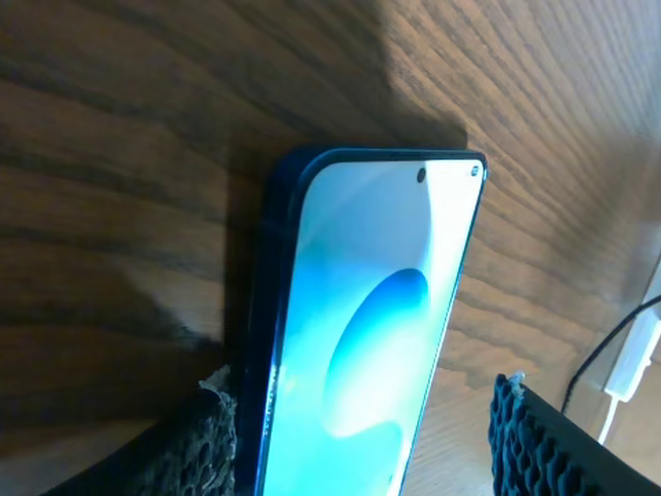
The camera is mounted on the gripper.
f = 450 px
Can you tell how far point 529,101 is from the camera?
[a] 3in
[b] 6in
b
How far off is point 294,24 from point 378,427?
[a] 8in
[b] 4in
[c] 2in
b
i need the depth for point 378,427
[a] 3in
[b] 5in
b
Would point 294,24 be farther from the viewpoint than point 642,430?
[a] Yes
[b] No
b
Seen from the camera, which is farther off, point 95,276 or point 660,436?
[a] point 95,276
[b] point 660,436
b
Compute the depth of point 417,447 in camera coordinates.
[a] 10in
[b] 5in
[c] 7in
c
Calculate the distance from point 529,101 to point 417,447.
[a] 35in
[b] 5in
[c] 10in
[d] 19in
b
